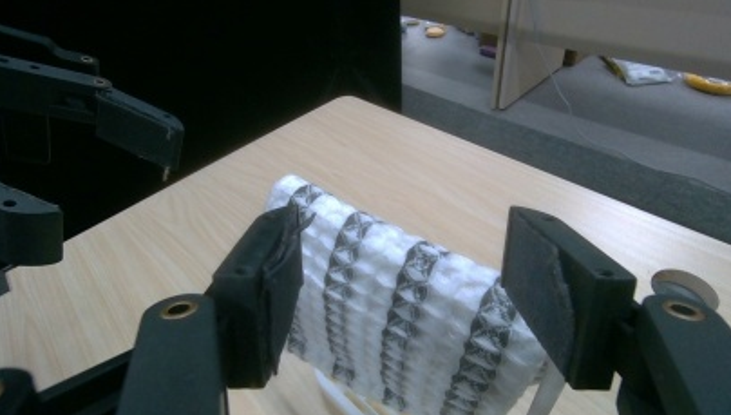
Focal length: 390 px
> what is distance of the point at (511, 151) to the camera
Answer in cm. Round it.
around 153 centimetres
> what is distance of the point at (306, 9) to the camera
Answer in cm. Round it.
around 133 centimetres
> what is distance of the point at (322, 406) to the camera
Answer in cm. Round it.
around 31 centimetres
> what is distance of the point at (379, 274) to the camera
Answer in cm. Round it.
around 16 centimetres
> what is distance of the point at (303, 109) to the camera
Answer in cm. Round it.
around 151 centimetres
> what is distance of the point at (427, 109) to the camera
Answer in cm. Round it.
around 183 centimetres
